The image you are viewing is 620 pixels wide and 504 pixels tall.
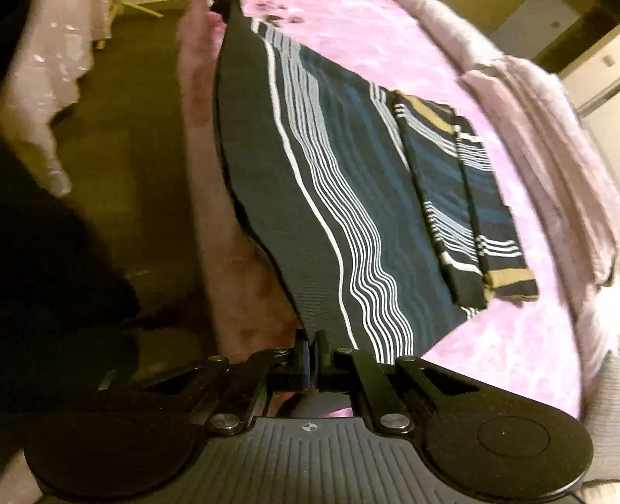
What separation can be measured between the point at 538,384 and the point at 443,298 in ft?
1.207

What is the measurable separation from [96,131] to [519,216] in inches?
52.83

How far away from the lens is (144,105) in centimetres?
87.4

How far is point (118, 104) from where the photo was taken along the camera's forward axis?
83.4 centimetres

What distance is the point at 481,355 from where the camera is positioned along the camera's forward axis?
0.368m

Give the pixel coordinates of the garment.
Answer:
(348,186)

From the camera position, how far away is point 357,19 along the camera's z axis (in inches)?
23.43

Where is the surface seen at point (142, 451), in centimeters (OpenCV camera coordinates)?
(-3.1, 3.6, 4.3)

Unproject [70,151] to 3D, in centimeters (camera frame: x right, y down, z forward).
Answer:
(-80.7, -40.5, 71.9)

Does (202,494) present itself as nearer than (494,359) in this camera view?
Yes

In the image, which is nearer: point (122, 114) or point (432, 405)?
point (432, 405)

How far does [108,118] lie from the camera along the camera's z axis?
0.805m

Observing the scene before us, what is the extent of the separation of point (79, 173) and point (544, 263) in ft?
4.575

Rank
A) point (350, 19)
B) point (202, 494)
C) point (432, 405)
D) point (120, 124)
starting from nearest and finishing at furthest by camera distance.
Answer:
point (202, 494) < point (432, 405) < point (350, 19) < point (120, 124)

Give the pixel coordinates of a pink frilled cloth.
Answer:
[42,97]

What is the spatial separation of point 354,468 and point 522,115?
1.007 meters

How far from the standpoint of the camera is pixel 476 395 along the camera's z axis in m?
0.060

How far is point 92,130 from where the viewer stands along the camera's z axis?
30.30 inches

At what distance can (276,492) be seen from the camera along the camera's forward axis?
38mm
